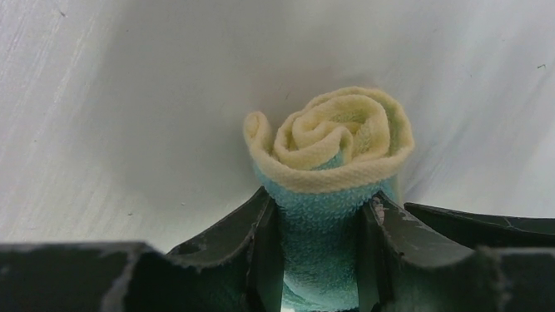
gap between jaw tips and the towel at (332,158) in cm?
3.8 centimetres
